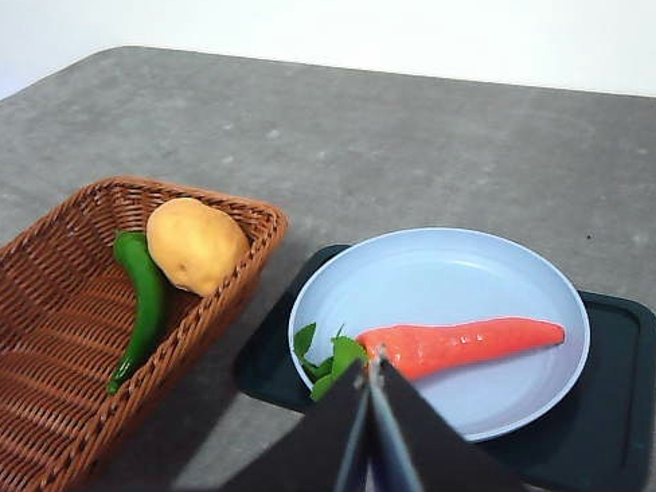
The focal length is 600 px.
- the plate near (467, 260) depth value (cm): 46.2
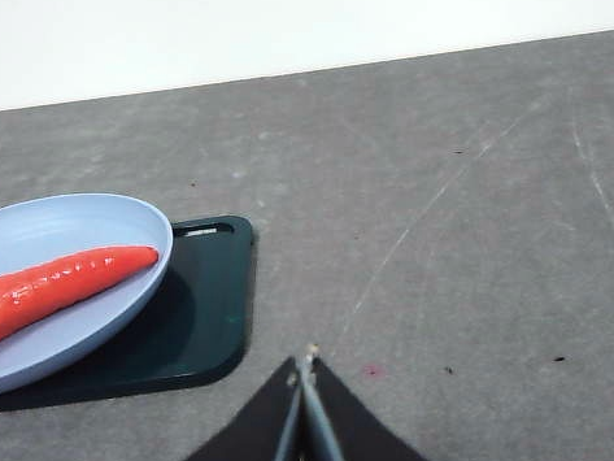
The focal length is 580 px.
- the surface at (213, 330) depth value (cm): 32.3
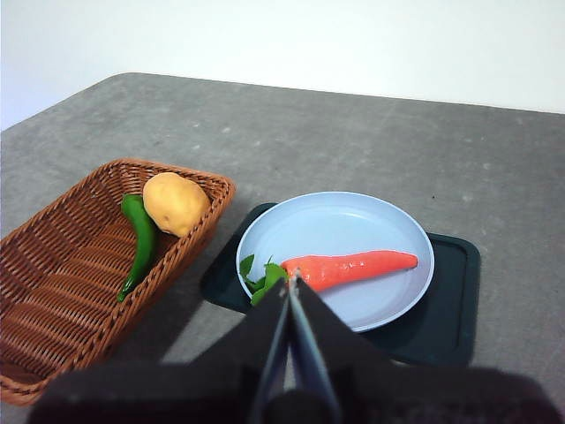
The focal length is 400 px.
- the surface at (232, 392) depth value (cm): 5.3
